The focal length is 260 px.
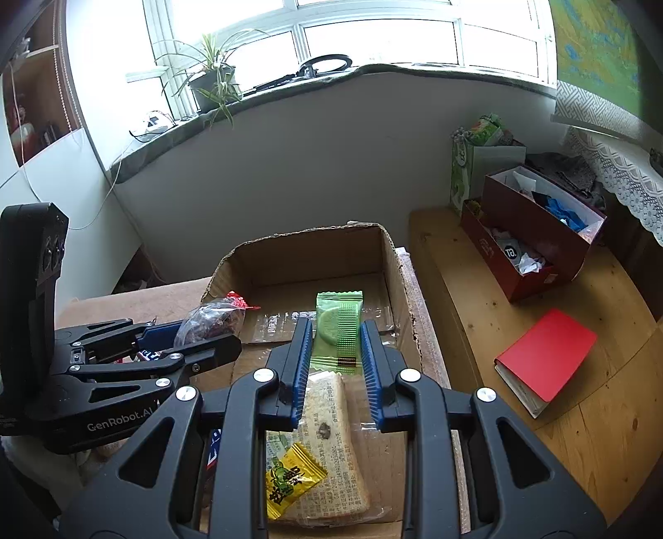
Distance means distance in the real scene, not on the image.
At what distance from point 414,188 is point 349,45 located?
3.098 ft

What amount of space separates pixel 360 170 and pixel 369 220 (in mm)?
177

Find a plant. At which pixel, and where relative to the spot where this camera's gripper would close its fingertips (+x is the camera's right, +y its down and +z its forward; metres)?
(211, 83), offset (-0.332, -0.524, 0.385)

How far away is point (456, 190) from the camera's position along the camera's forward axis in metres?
0.694

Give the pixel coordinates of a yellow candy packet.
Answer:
(292,481)

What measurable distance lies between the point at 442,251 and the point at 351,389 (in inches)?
21.05

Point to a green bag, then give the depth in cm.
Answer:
[468,166], 57.8 cm

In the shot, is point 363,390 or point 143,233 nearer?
point 363,390

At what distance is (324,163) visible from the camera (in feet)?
2.166

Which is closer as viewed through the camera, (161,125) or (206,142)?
(206,142)

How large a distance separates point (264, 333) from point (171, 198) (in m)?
0.679

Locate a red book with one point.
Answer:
[547,357]

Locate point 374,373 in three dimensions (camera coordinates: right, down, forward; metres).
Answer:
(0.014, 0.038, 0.080)

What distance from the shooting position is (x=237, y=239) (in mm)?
808

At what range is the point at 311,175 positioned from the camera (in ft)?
2.241

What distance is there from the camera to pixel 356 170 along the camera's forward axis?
680 millimetres

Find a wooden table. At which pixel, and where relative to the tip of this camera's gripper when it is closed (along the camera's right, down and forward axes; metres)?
(477,311), offset (0.308, 0.070, 0.350)

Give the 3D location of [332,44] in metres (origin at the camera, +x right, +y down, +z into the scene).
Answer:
(-0.005, -1.122, 0.962)

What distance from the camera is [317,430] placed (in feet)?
0.449

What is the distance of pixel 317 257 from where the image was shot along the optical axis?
268 mm

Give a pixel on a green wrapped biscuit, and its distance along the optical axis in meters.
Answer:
(338, 328), 0.125 meters

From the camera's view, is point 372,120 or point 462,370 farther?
point 372,120

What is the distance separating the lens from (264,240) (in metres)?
0.256
